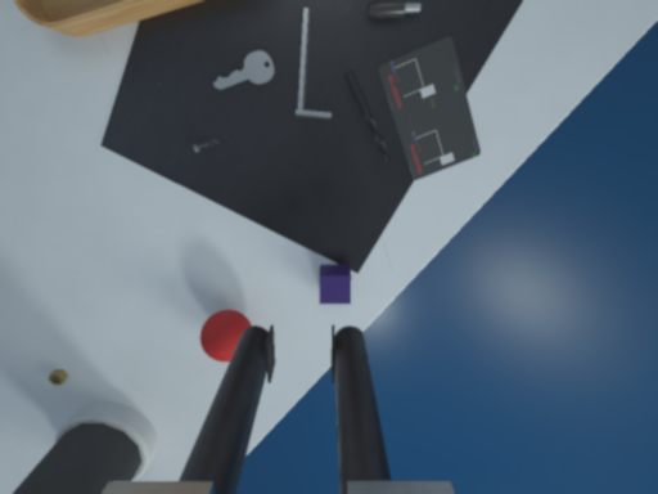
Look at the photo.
the cube fingertip range: 4.7 inches
gap fingertips the hex key near 303,72: 7.3 inches
end effector approach offset of the key near 249,71: 5.3 inches
the card horizontal side vs hand: Right
lateral gap from the jaws to the nut: Left 9.6 inches
measured fingertip distance to the plug: 8.5 inches
